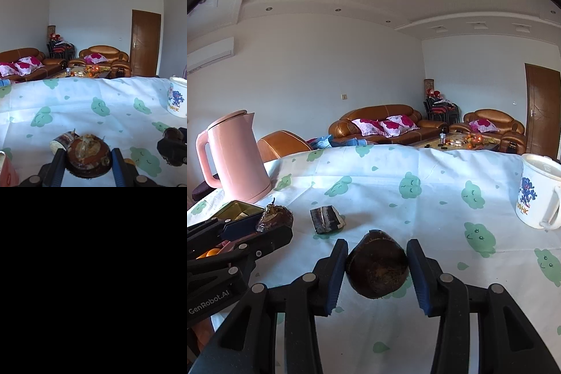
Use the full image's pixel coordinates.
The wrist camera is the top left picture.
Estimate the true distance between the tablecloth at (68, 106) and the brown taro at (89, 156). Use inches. About 9.9 in.
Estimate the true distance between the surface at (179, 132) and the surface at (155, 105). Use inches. About 11.1 in.
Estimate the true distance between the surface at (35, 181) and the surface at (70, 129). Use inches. About 8.3 in.
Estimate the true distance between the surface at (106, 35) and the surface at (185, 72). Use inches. About 106.8 in.
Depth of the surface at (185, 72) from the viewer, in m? About 1.946 m.
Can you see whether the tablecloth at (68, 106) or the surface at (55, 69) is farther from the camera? The surface at (55, 69).
